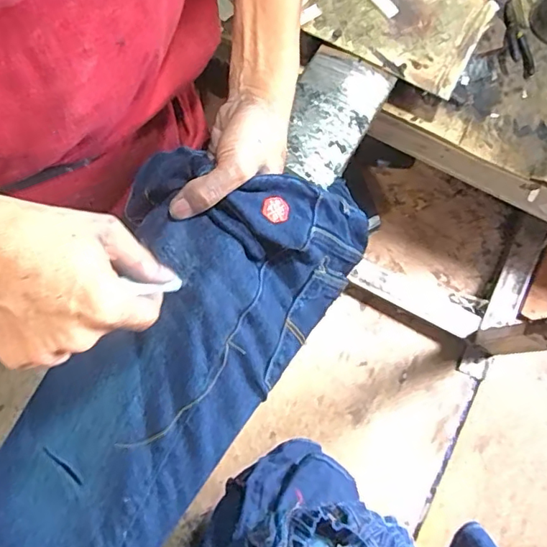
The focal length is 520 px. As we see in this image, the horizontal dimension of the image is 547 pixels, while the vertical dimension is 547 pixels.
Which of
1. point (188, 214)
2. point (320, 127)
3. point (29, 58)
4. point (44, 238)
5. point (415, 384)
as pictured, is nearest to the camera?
point (29, 58)

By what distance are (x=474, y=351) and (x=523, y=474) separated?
30.9 cm

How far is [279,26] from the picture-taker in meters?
0.378

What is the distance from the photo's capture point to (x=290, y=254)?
0.420 m

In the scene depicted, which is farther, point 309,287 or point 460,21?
point 460,21

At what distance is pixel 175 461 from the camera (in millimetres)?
450

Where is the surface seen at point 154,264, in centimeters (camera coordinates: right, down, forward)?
(-8.4, -0.7, 36.1)

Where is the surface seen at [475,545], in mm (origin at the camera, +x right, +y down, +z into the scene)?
(387, 518, 1093)

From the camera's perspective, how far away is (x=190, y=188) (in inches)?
14.61

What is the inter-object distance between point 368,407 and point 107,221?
1.189 meters

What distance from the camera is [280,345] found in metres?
0.468

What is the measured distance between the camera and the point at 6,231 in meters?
0.287

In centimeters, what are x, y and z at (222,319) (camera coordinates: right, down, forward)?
(-4.0, 3.4, 40.2)

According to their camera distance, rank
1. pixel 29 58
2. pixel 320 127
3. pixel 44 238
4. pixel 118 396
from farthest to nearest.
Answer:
pixel 320 127, pixel 118 396, pixel 44 238, pixel 29 58

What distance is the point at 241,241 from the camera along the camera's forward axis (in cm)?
38.8

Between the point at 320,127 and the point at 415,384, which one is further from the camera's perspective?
the point at 415,384

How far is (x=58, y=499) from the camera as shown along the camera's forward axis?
18.29 inches

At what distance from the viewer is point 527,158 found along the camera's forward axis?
0.615 meters

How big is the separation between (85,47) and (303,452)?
3.215ft

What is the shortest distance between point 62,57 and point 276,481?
36.68 inches

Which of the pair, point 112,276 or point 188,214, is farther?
point 188,214

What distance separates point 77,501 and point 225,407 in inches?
5.95

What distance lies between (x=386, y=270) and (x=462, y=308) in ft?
0.700
